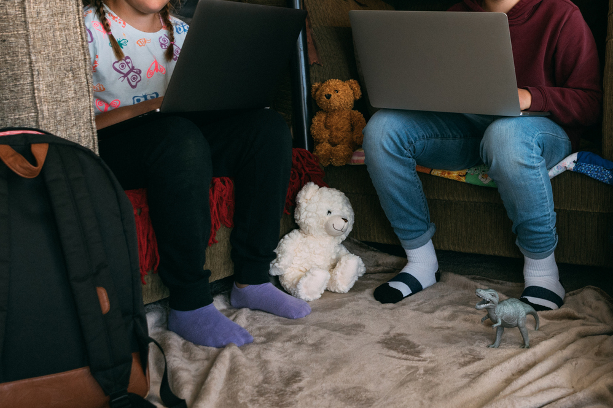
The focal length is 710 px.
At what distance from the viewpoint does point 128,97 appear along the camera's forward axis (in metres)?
1.45

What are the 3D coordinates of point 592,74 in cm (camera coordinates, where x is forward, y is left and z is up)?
(137, -59, 26)

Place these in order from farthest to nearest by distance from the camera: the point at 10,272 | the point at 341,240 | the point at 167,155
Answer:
the point at 341,240, the point at 167,155, the point at 10,272

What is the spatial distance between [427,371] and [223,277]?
1.61 feet

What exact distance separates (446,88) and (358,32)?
0.71ft

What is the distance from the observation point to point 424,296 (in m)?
1.42

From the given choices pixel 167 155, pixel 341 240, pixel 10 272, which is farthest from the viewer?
pixel 341 240

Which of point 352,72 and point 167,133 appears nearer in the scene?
point 167,133

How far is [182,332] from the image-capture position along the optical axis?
1310mm

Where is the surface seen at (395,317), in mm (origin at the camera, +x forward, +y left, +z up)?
(1329, -168, -206)

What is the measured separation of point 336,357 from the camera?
3.90ft

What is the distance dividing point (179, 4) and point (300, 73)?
314mm

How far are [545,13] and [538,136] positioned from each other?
0.30 m

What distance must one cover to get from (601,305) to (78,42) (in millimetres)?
998

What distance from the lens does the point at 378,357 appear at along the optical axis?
1.17 metres

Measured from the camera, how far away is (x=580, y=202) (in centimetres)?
133

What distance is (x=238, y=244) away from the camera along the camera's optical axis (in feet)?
4.65

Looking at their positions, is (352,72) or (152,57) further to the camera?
(352,72)

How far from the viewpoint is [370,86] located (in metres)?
1.45

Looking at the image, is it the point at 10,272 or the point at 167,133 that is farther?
the point at 167,133

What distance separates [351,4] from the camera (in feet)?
5.90

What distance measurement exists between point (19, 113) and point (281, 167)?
0.47 m

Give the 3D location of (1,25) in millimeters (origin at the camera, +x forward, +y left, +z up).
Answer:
(1069, 425, 258)
